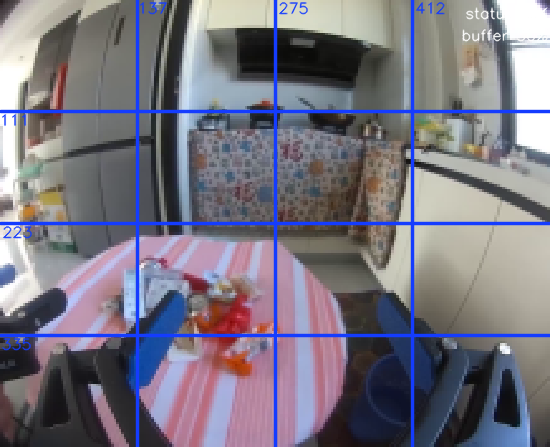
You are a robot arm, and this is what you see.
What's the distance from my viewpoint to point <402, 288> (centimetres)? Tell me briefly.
Maybe 89.6 centimetres.
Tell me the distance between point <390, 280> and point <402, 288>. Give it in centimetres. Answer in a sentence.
I get 12.1 centimetres.
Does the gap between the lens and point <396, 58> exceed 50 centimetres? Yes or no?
yes
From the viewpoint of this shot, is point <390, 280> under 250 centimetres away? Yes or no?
yes
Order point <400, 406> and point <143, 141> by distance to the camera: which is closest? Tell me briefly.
Point <400, 406>, I think.
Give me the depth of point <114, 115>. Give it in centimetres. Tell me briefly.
Somewhere near 102.8 centimetres.
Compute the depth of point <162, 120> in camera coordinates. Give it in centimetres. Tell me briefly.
Close to 103.6 centimetres.
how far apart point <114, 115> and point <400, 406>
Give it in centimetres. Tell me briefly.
Best guess: 192.1 centimetres.
